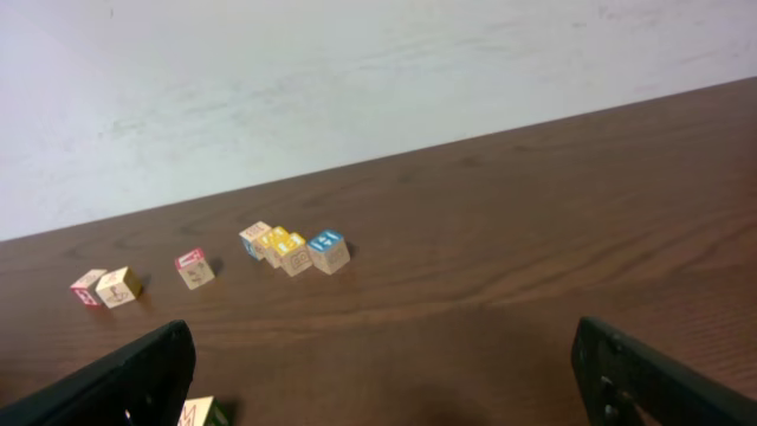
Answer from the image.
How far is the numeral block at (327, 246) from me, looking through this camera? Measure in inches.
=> 15.0
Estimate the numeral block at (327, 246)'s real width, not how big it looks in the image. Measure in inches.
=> 1.6
